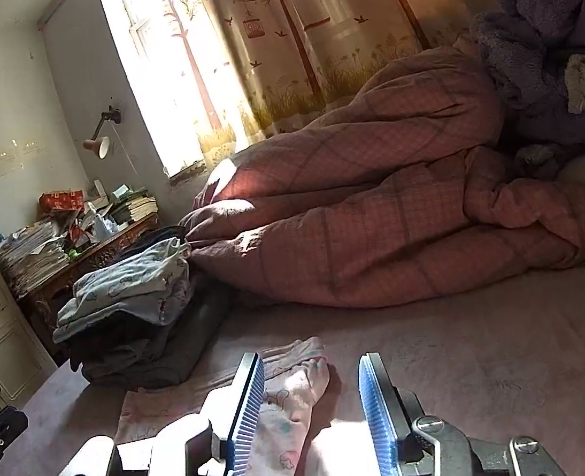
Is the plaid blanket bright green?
No, the plaid blanket is a dull reddish colour.

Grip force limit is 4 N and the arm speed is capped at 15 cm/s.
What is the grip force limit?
The grip force limit is 4 N.

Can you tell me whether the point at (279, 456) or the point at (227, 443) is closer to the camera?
the point at (227, 443)

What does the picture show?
It shows a gripper over a bed with clothes and a bunched-up blanket, in a room with a cluttered desk and a sunlit window.

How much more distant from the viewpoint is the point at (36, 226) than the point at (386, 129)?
80.3 centimeters

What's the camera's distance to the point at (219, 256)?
56.1 centimeters

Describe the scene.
A gripper reaches over a bed where a light patterned garment lies near its fingers. A rumpled reddish plaid blanket and a pile of folded clothes are also on the bed. Behind them are a sunlit curtained window, a wall lamp and a desk piled with papers.

